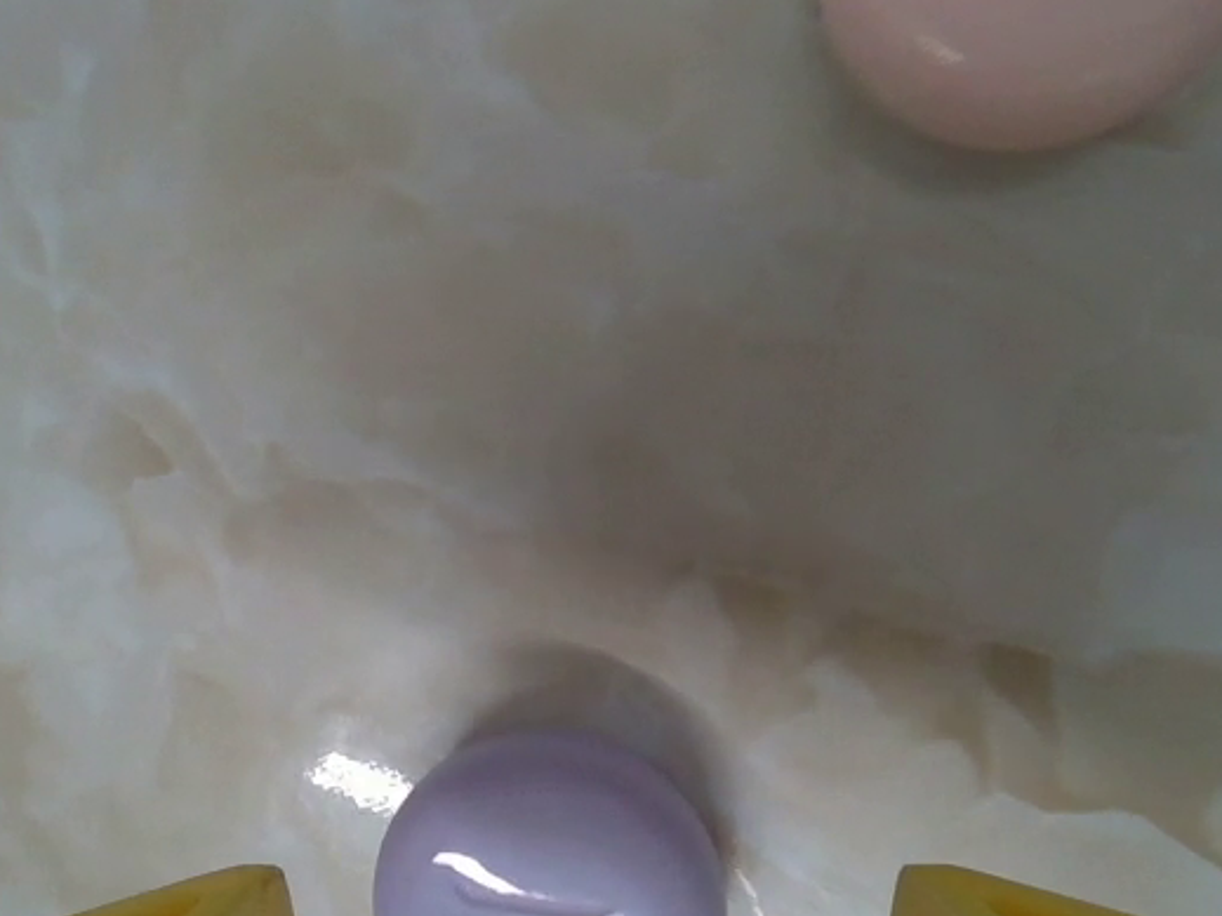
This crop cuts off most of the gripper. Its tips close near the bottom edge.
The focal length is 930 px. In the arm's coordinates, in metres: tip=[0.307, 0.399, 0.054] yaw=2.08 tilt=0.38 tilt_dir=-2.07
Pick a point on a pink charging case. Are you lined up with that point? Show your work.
Pink charging case: pixel (1034, 57)
Spot straight below the gripper: (635, 807)
Offset right in the picture ≈ 0.043 m
Offset up in the picture ≈ 0.087 m
Picture right, in the arm's axes = (cos(yaw), sin(yaw)) = (cos(2.08), sin(2.08)) = (-0.487, 0.873)
Picture up, in the arm's axes = (-sin(yaw), cos(yaw)) = (-0.873, -0.487)
Move = offset right · picture right + offset up · picture up = 0.043 · (-0.487, 0.873) + 0.087 · (-0.873, -0.487) = (-0.097, -0.005) m
Goal = tip + move = (0.307, 0.399) + (-0.097, -0.005) = (0.210, 0.394) m
Distance to move = √((-0.097)² + (-0.005)²) = 0.097 m
Lined up (within 0.02 m)? 0.097 ≥ 0.02, so no
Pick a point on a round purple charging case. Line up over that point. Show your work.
Round purple charging case: pixel (552, 905)
Spot straight below the gripper: (635, 807)
Offset right in the picture ≈ -0.010 m
Offset up in the picture ≈ -0.013 m
Picture right, in the arm's axes = (cos(yaw), sin(yaw)) = (cos(2.08), sin(2.08)) = (-0.487, 0.873)
Picture up, in the arm's axes = (-sin(yaw), cos(yaw)) = (-0.873, -0.487)
Move = offset right · picture right + offset up · picture up = -0.010 · (-0.487, 0.873) + (-0.013) · (-0.873, -0.487) = (0.016, -0.002) m
Goal = tip + move = (0.307, 0.399) + (0.016, -0.002) = (0.323, 0.397) m
Distance to move = √(0.016² + (-0.002)²) = 0.016 m
Lined up before moving (within 0.02 m)? 0.016 < 0.02, so yes
